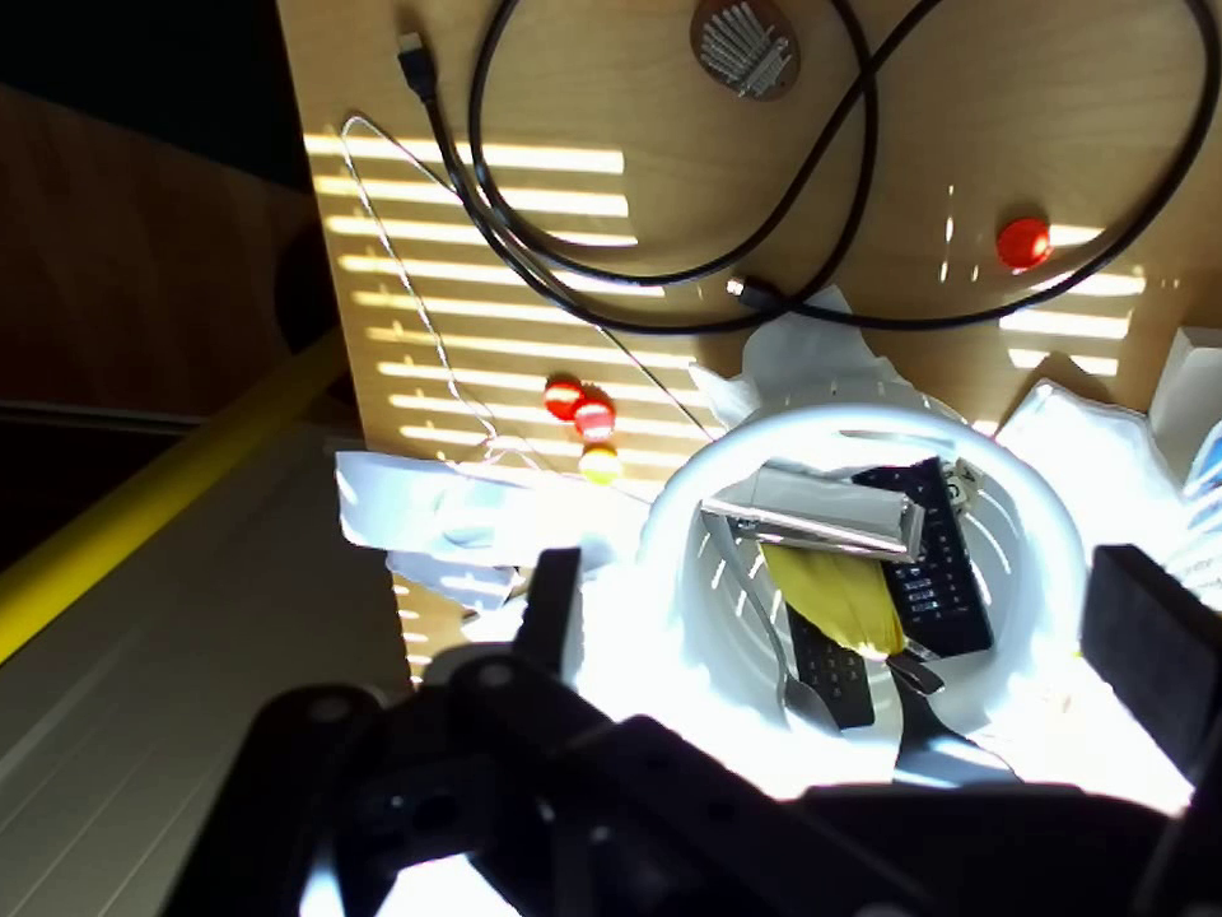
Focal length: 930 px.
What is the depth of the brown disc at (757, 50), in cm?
54.9
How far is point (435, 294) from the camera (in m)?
0.680
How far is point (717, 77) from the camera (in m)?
0.559
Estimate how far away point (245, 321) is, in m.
1.604
